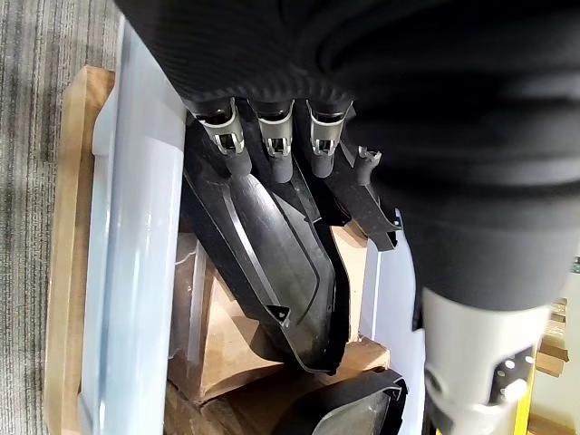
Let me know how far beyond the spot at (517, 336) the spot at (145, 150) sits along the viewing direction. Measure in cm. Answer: Seen from the camera, the spot at (145, 150) lies further off than the spot at (517, 336) by about 7.6 cm.
